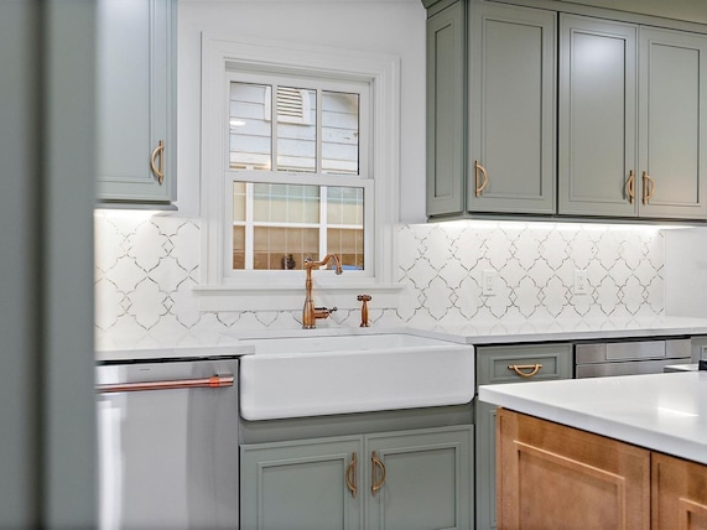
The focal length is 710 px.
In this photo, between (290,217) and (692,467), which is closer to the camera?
(692,467)

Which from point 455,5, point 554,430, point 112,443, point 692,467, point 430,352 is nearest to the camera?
point 692,467

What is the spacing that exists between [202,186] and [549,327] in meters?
1.62

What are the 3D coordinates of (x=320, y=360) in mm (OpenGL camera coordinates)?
(-114, -327, -2409)

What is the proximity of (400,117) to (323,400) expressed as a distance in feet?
5.05

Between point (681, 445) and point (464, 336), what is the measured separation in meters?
1.58

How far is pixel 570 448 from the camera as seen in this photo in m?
1.37

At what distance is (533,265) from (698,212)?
92 centimetres

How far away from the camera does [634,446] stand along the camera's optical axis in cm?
123

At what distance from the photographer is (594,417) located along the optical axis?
1294 mm

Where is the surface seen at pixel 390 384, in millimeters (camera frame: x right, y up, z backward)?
(133, -427, -2529)

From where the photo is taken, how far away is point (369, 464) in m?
2.54

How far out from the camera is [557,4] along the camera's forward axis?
3.31m

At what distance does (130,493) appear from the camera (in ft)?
7.26

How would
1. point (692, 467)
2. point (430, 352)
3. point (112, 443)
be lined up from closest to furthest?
point (692, 467)
point (112, 443)
point (430, 352)

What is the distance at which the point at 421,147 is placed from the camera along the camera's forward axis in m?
3.41

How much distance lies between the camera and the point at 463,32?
3169mm

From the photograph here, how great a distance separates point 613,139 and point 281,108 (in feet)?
5.28

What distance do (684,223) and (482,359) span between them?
64.2 inches

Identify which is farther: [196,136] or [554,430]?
[196,136]

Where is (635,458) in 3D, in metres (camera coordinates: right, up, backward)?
(0.49, -0.33, -1.23)

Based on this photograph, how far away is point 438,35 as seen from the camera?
3.34 m

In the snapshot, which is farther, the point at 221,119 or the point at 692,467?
the point at 221,119
